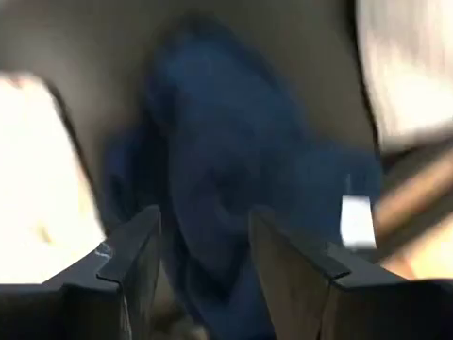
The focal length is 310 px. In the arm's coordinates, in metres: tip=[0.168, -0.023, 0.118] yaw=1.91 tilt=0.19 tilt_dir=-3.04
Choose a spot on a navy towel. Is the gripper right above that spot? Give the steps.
Navy towel: pixel (223, 154)
Spot straight below the gripper: (192, 171)
Gap right in the picture ≈ 0.021 m
Gap up in the picture ≈ 0.012 m
Picture right, in the arm's axes = (cos(yaw), sin(yaw)) = (cos(1.91), sin(1.91)) = (-0.333, 0.943)
Picture up, in the arm's axes = (-sin(yaw), cos(yaw)) = (-0.943, -0.333)
Move = gap right × picture right + gap up × picture up = 0.021 × (-0.333, 0.943) + 0.012 × (-0.943, -0.333) = (-0.018, 0.016) m
Goal = tip + move = (0.168, -0.023) + (-0.018, 0.016) = (0.150, -0.007) m
Length of the move = √((-0.018)² + 0.016²) = 0.024 m
Lined up (within 0.02 m)? 0.024 ≥ 0.02, so no
